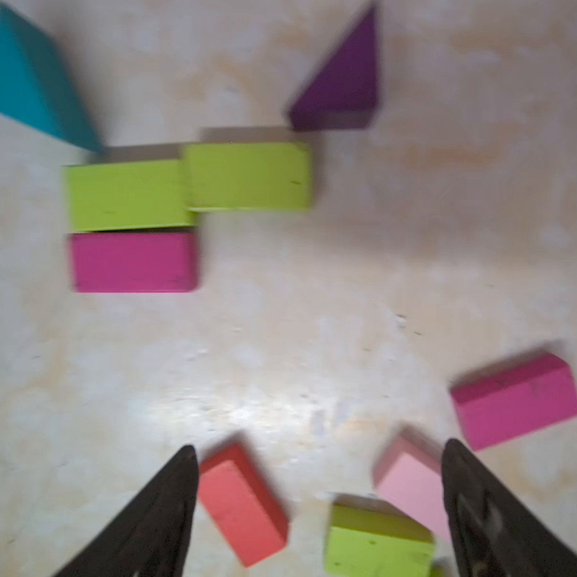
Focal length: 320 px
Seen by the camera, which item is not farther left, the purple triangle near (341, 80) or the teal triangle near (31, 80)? the purple triangle
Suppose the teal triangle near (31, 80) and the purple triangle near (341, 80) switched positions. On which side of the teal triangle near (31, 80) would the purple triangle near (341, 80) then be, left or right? left
